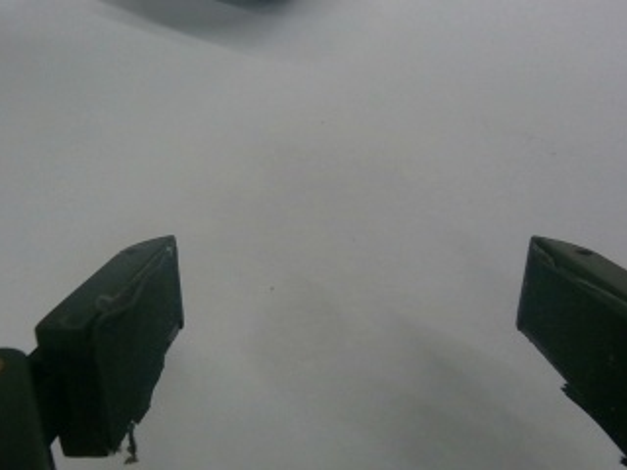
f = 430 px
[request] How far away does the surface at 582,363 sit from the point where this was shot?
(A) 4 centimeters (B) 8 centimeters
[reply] (B)
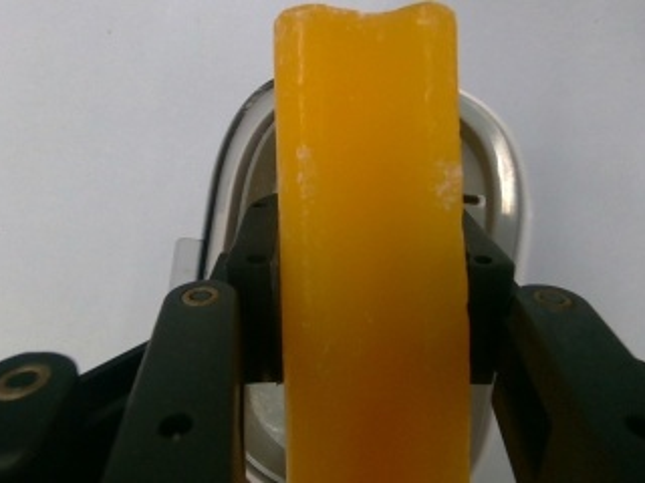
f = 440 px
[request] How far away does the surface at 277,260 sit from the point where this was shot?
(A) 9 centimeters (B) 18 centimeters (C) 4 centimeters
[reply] (A)
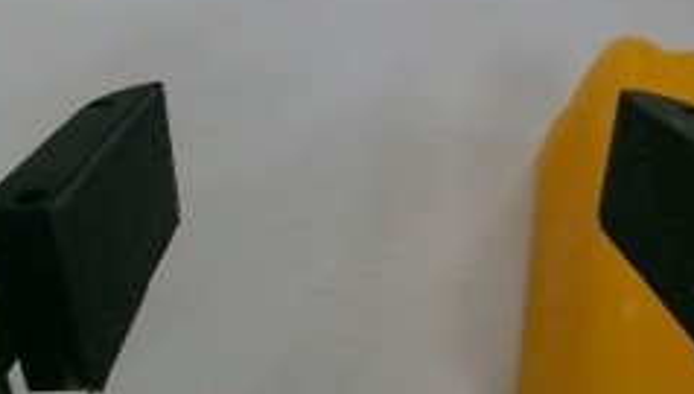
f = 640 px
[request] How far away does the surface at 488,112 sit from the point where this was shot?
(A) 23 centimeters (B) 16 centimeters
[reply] (A)
